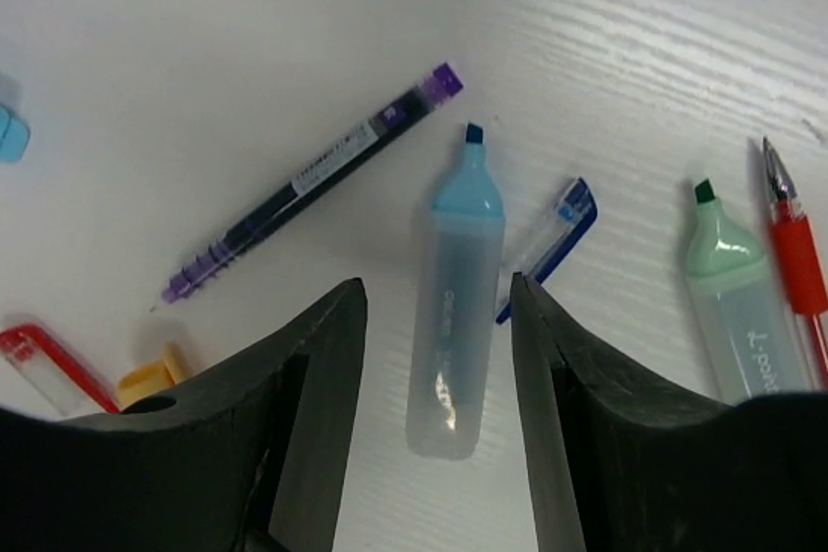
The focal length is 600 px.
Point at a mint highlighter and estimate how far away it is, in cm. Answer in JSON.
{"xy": [732, 284], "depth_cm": 17.1}
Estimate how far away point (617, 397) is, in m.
0.074
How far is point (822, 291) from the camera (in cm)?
17.4
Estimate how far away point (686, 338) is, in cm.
18.5
